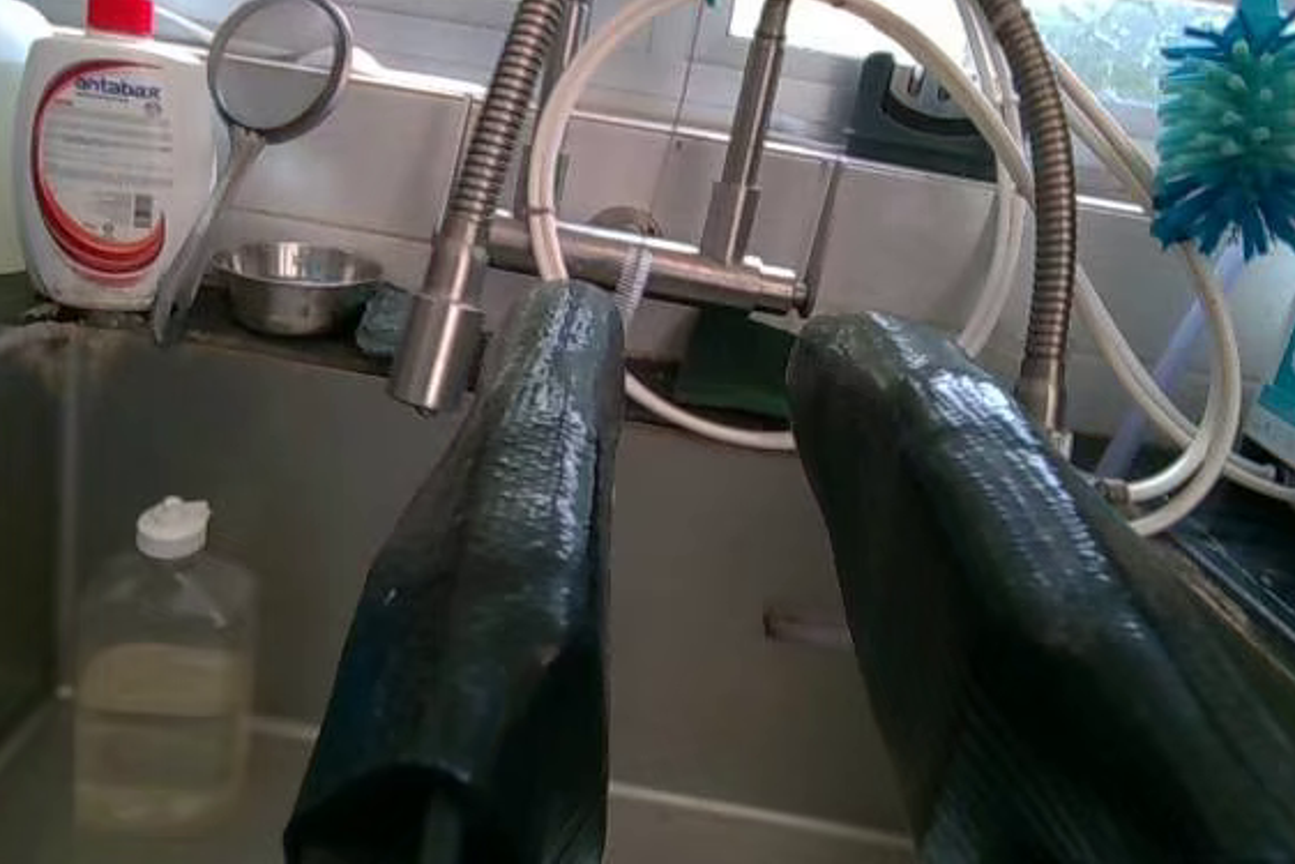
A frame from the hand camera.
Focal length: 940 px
Q: To spot the bottle at <167, 643> near the end of an edge-to-edge sweep of the photo, should the sweep begin at the right or left edge?
A: right
Q: Which way should the bottle at <167, 643> slide to get closer to the centre of the photo, left or right?
A: right
